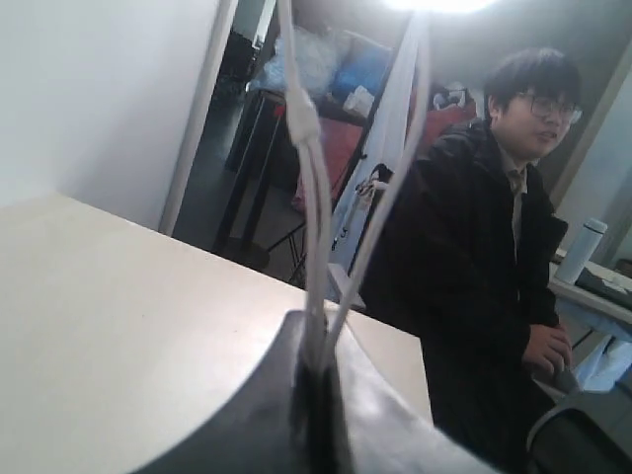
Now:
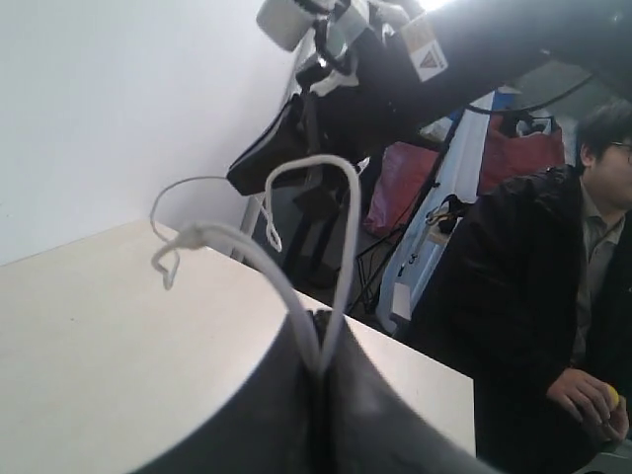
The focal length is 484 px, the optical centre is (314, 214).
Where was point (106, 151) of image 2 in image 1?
[1, 114]
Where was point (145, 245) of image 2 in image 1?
[58, 224]
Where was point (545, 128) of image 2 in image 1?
[460, 101]
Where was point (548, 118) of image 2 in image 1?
[462, 91]
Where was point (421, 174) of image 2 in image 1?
[347, 149]
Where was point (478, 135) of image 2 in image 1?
[401, 106]
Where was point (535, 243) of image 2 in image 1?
[470, 201]
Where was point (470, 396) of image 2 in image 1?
[419, 354]
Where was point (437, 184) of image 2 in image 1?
[365, 156]
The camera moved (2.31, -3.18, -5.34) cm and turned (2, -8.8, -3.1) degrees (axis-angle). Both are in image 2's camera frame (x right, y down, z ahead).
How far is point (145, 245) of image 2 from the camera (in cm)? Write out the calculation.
In image 1: (58, 224)
Lens distortion: small
Corrected for the turn = (58, 224) rotated by (-2, 8.8, 3.1) degrees = (146, 229)
Parallax in y = 229 - 245 = -16 px
Pixels from centre = 229 - 214 = 15 px
Depth = (focal length * move down - pixels from centre * move ahead) / parallax = (484 * (-3.18) - 15 * (-5.34)) / (-16) = (-1539.12 - (-80.1)) / (-16) = -1459.02 / (-16) = 91.2 cm
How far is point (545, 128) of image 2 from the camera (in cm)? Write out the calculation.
In image 1: (460, 101)
Lens distortion: small
Corrected for the turn = (460, 101) rotated by (-2, 8.8, 3.1) degrees = (550, 123)
Parallax in x = 550 - 545 = 5 px, too small to triangulate
Depth ≈ 344.9 cm
